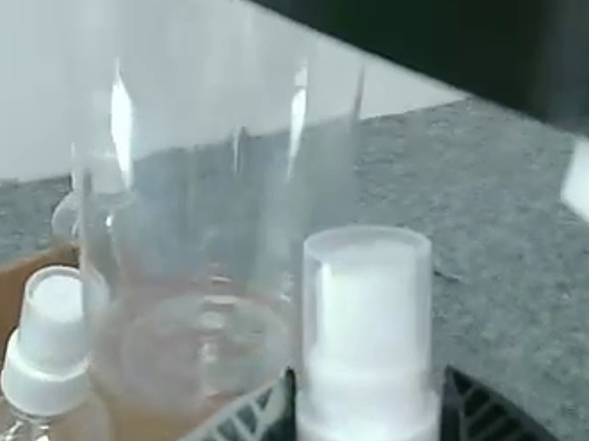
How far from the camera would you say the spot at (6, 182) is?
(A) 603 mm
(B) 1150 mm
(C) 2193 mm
(A) 603 mm
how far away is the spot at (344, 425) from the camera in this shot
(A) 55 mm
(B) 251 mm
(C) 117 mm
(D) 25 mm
(C) 117 mm
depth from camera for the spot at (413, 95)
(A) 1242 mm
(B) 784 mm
(B) 784 mm
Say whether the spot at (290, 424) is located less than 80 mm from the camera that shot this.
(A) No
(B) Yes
(A) No
